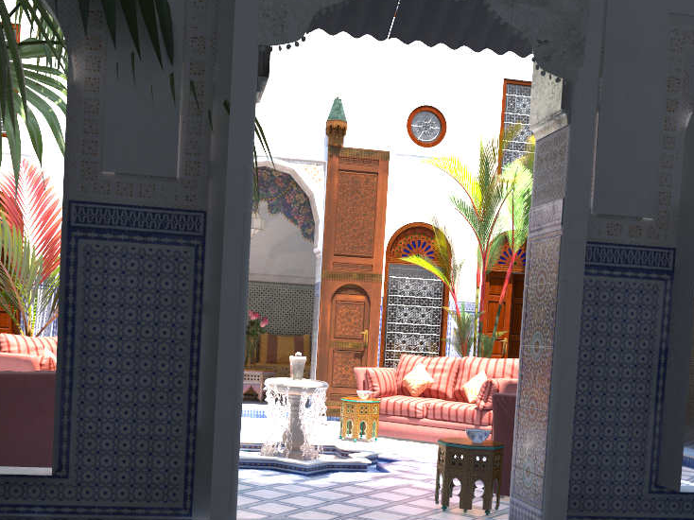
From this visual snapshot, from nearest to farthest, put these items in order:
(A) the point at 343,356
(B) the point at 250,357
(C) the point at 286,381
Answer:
(C) the point at 286,381 → (A) the point at 343,356 → (B) the point at 250,357

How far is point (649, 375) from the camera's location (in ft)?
10.7

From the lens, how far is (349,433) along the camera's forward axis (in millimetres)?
6412

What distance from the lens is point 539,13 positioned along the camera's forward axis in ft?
9.77

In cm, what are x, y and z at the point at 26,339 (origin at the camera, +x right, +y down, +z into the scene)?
(-232, 57, 591)

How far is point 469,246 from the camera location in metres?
8.06

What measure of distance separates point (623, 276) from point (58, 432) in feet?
7.19

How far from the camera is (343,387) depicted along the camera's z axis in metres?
7.64

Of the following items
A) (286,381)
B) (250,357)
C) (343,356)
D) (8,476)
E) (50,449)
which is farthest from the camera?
(250,357)

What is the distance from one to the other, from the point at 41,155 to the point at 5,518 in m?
2.13

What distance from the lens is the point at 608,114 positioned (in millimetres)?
3309

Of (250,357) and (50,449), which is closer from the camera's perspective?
(50,449)

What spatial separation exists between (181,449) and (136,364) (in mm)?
342

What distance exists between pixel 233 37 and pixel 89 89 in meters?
0.54

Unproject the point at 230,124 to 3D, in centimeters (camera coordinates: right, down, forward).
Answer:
(-37, -43, 273)

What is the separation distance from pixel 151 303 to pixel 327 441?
348 cm

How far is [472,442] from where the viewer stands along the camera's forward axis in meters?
3.78

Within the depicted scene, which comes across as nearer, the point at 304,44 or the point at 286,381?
the point at 286,381

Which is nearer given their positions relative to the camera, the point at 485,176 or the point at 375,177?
the point at 485,176

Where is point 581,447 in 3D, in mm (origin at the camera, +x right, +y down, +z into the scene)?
(910, 727, 3190)

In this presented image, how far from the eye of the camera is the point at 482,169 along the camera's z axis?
737 centimetres

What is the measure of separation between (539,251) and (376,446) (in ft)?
10.6

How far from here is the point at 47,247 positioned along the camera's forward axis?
642 centimetres
